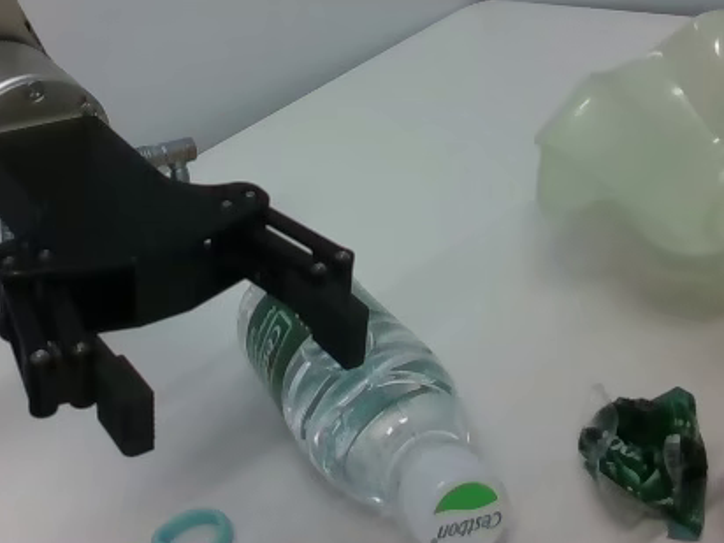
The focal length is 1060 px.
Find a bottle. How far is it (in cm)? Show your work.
Location: (382, 427)
Edge pixels: (308, 456), (446, 372)
Apparent span = sqrt((446 - 308)^2 + (456 - 372)^2) = 162 px
True span ≈ 5.7 cm
Depth = focal length * true span / apparent span = 1060 * 5.7 / 162 = 37.3 cm
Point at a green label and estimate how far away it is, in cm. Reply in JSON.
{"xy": [276, 331], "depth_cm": 42.1}
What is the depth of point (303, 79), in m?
0.890
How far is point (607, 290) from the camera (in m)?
0.454
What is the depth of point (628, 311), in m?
0.436
